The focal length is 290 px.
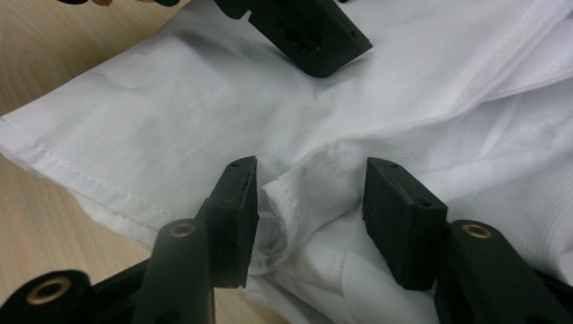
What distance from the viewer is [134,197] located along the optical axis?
0.097 m

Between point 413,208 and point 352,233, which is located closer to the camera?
point 413,208

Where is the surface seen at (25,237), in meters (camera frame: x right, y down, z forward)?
(-0.109, 0.031, 0.120)

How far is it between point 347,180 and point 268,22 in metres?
0.062

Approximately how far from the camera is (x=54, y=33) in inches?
7.54

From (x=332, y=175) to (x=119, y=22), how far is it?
186mm

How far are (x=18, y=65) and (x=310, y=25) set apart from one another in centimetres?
18.8

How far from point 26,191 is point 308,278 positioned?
0.440 ft

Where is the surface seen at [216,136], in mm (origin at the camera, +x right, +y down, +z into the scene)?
(-25, -9, 103)

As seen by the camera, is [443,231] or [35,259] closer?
[443,231]

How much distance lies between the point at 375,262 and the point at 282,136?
0.052 m

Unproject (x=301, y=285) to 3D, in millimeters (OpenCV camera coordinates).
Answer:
(4, 36, 85)

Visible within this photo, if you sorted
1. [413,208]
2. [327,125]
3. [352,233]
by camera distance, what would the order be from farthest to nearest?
[327,125]
[352,233]
[413,208]

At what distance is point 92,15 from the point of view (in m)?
0.199

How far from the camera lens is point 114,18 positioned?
0.195m

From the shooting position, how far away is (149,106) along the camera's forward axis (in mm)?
104

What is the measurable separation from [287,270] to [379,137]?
5.1 cm

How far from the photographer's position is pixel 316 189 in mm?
91

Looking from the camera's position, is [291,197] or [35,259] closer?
[291,197]

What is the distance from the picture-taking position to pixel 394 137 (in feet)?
0.317

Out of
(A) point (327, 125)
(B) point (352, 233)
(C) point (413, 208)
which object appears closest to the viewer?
(C) point (413, 208)

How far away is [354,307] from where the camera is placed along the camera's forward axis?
0.251ft

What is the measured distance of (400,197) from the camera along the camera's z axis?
7.4 cm
